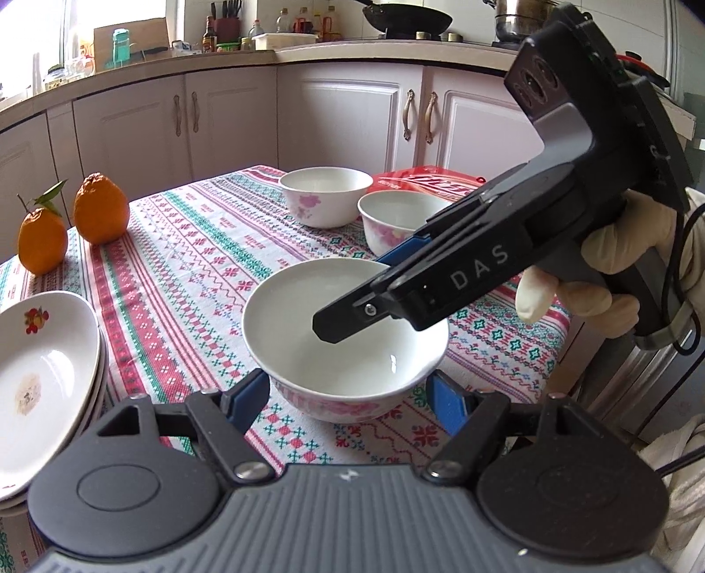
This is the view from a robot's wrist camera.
Could you check if the point at (328, 433) is closer to the camera than 10 cm? (Y/N)

N

How far does the point at (468, 455) lie from the point of view of this shot? Answer in cm.

about 6.2 cm

Give me the depth of the point at (447, 534). Answer in cm.

about 4.2 cm

Length of the straight line joining the point at (468, 455) and the point at (306, 281)? Answer in cm.

about 15.4 cm

Estimate how far the point at (452, 394) lies from the point at (94, 124) in the physical scene. Answer in cm.

about 111.0 cm

Which is closest to the camera between the point at (176, 412) and the point at (452, 394)?

the point at (176, 412)

Which object has the greater depth, the point at (94, 124) or the point at (306, 281)?

the point at (94, 124)

